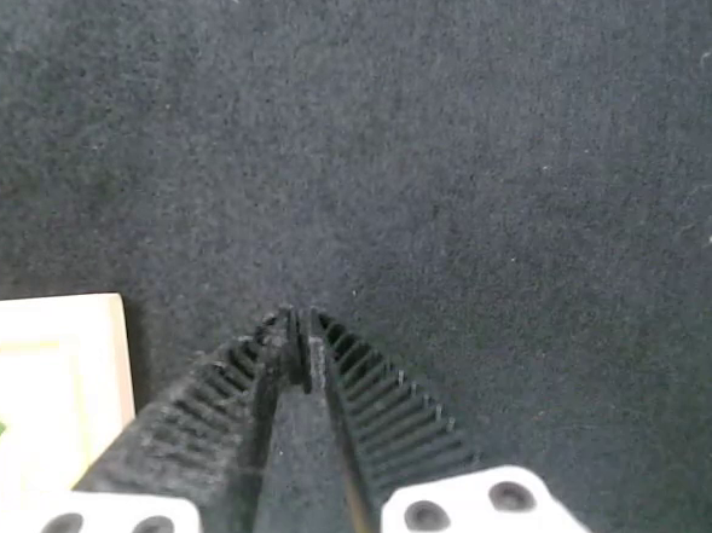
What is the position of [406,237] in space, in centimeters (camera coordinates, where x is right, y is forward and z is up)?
(1.3, 14.6, 0.8)

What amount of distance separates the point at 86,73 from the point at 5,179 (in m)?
0.035

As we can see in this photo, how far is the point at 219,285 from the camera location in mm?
146

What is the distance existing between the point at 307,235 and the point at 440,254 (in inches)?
1.41

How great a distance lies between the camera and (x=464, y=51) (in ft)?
0.466

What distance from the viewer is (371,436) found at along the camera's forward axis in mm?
95

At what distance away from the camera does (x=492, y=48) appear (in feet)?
0.466

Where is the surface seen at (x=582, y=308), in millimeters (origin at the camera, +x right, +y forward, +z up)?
(60, 148, -11)

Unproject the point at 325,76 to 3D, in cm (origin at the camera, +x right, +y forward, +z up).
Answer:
(-0.8, 14.2, 4.9)

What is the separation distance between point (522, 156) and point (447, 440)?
0.270ft

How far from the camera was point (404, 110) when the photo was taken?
143mm

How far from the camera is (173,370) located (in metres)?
0.148

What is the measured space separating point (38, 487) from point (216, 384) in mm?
79

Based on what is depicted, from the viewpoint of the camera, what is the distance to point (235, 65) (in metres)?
0.141

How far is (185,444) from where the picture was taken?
0.092 metres

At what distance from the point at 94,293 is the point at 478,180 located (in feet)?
0.347

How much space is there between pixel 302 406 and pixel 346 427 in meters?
0.051

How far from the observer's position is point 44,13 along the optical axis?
13.9 cm
